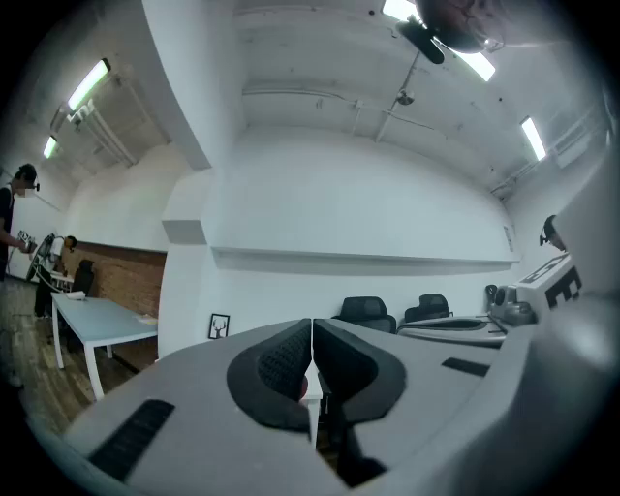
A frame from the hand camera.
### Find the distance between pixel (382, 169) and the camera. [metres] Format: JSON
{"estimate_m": 1.43}

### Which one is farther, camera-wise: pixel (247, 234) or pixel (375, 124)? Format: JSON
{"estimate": "pixel (375, 124)"}

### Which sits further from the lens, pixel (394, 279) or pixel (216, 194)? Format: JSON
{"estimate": "pixel (394, 279)"}

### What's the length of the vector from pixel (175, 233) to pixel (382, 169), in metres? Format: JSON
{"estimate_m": 2.09}

